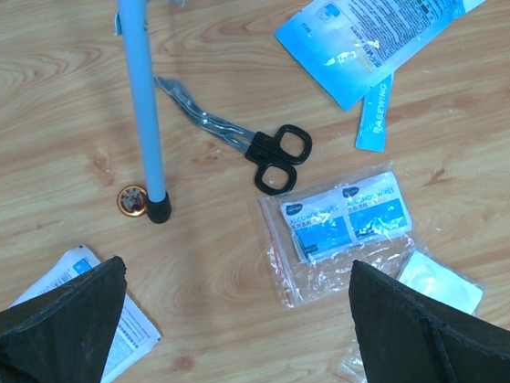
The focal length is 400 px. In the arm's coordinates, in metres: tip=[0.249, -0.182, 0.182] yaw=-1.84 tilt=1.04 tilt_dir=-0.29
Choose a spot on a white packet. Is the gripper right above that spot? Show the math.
White packet: pixel (440, 281)
Going straight down, the gripper lands at: (226, 276)
Gap right in the image ≈ 0.173 m
Gap up in the image ≈ -0.003 m
Image right, in the arm's axes = (cos(yaw), sin(yaw)) = (cos(-1.84), sin(-1.84)) = (-0.266, -0.964)
Image up, in the arm's axes = (-sin(yaw), cos(yaw)) = (0.964, -0.266)
Move = gap right × image right + gap up × image up = 0.173 × (-0.266, -0.964) + (-0.003) × (0.964, -0.266) = (-0.049, -0.166) m
Goal = tip + move = (0.249, -0.182) + (-0.049, -0.166) = (0.200, -0.348) m
Length of the move = √((-0.049)² + (-0.166)²) = 0.173 m
Lined up (within 0.02 m)? 0.173 ≥ 0.02, so no
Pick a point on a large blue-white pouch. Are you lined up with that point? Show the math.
Large blue-white pouch: pixel (365, 37)
Going straight down, the gripper lands at: (226, 276)
Gap right in the image ≈ 0.116 m
Gap up in the image ≈ 0.204 m
Image right, in the arm's axes = (cos(yaw), sin(yaw)) = (cos(-1.84), sin(-1.84)) = (-0.266, -0.964)
Image up, in the arm's axes = (-sin(yaw), cos(yaw)) = (0.964, -0.266)
Move = gap right × image right + gap up × image up = 0.116 × (-0.266, -0.964) + 0.204 × (0.964, -0.266) = (0.166, -0.166) m
Goal = tip + move = (0.249, -0.182) + (0.166, -0.166) = (0.415, -0.348) m
Length of the move = √(0.166² + (-0.166)²) = 0.235 m
Lined up (within 0.02 m)? 0.235 ≥ 0.02, so no
